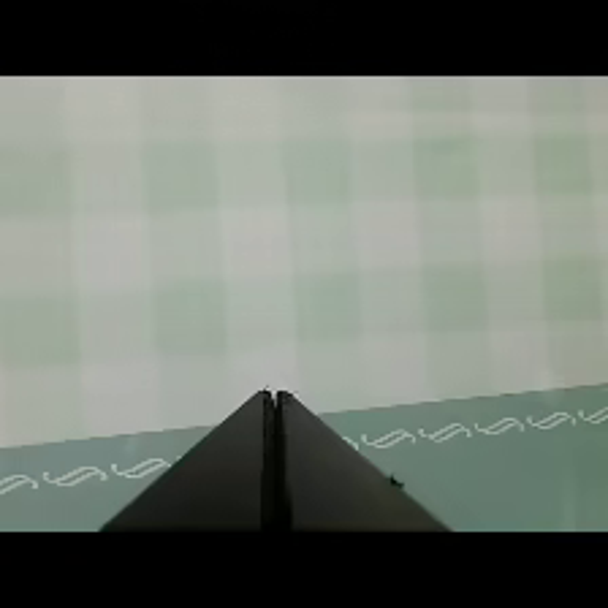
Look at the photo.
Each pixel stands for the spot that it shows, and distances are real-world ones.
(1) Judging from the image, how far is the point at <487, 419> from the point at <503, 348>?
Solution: They're about 4.4 cm apart.
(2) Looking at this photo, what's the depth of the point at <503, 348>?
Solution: 39.4 cm, roughly.
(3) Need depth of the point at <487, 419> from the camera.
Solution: The point at <487, 419> sits about 39.0 cm away.
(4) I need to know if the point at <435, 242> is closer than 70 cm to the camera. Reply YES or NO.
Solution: YES.
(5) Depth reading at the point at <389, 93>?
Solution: The depth is 38.8 cm.
